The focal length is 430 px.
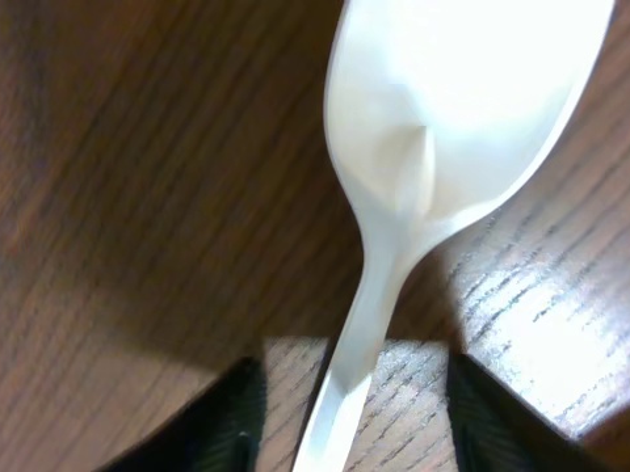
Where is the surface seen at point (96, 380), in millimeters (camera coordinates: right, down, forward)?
(-52, 35, 106)

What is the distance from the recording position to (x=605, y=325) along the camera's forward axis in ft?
0.274

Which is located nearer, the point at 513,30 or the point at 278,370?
the point at 513,30

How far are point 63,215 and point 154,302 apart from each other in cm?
2.5

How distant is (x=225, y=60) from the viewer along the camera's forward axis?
0.247 ft

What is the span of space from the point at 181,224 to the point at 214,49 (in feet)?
0.111

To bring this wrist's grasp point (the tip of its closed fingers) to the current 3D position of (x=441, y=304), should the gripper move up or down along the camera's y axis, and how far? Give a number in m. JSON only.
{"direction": "up", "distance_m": 0.020}

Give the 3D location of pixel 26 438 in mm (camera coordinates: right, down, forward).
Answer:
(-74, 52, 115)

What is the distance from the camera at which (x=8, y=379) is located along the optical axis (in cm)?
10.9

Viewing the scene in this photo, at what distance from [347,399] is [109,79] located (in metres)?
0.081

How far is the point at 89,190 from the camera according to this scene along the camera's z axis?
8.8cm

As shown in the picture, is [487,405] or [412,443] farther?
[412,443]

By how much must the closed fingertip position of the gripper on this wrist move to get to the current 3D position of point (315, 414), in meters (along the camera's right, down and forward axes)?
(-0.007, 0.008, 0.006)

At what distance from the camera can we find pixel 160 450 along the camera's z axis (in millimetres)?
61

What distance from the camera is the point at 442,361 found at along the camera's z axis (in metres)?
0.091

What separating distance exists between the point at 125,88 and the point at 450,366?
8.5 centimetres

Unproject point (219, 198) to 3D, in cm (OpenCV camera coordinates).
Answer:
(-1.8, -0.7, 8.4)

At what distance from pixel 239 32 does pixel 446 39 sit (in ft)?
0.114

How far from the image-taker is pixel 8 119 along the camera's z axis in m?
0.085

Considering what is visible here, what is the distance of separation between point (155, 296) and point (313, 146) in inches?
1.88

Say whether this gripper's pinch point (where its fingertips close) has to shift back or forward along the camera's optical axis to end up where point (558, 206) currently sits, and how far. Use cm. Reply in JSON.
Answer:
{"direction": "back", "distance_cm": 1.8}

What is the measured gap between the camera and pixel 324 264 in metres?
0.087

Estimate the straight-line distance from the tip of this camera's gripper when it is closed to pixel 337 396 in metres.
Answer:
0.004

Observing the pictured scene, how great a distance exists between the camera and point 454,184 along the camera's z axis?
0.074 m

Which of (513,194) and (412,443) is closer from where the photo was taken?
(513,194)
